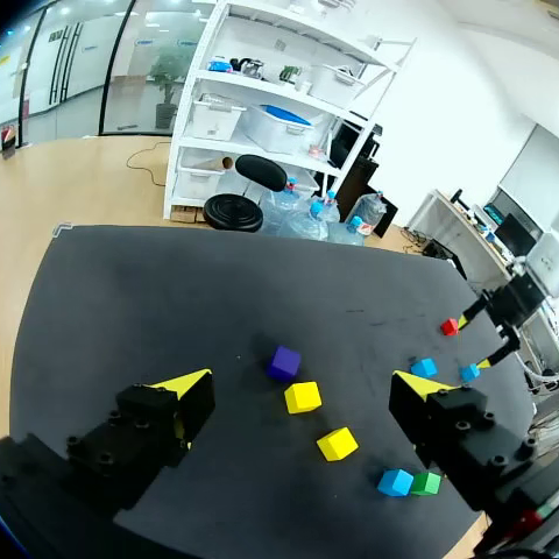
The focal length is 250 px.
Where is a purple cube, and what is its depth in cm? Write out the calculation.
Pixel: (287, 361)
Opposite edges: (278, 379), (291, 350)
Size in pixels = sqrt((291 - 278)^2 + (379 - 350)^2) = 32 px
True size ≈ 3.8 cm
Distance = focal length * true size / size in pixels = 250 * 3.8 / 32 = 29.7 cm
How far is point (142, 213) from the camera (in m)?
1.349
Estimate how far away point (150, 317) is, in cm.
26.3
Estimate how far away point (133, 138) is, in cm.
199.5
